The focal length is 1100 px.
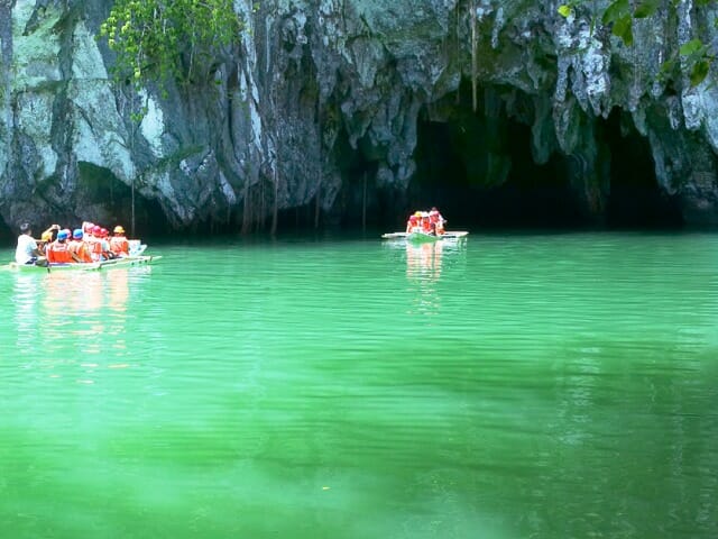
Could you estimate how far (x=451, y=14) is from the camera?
30219 millimetres

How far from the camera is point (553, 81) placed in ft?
103

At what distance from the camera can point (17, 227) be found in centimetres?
3050

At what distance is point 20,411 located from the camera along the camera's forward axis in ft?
27.2

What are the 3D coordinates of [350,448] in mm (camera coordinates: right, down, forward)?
(-55, 1167, 7176)

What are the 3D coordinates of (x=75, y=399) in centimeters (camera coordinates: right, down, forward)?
(-224, 102, 869)

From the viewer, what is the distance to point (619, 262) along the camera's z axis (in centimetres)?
2127

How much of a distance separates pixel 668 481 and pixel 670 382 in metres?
2.94

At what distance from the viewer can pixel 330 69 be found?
3206 cm

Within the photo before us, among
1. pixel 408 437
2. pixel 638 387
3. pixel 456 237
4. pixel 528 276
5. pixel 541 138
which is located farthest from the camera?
pixel 541 138

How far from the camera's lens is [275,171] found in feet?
108

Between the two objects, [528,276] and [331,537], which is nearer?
[331,537]

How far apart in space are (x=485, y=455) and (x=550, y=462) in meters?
0.42

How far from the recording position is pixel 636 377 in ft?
30.9

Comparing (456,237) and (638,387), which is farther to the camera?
(456,237)

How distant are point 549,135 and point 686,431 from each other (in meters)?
29.0

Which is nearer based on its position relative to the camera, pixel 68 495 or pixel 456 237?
pixel 68 495

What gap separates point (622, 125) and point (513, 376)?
26794mm

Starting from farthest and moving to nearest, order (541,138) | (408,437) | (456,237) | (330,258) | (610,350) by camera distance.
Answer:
1. (541,138)
2. (456,237)
3. (330,258)
4. (610,350)
5. (408,437)

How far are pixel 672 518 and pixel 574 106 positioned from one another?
26.3 meters

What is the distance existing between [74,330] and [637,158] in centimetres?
3221

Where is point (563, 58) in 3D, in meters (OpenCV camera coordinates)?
(5.33, -5.48, 28.66)

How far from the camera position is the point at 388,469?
6.68 meters
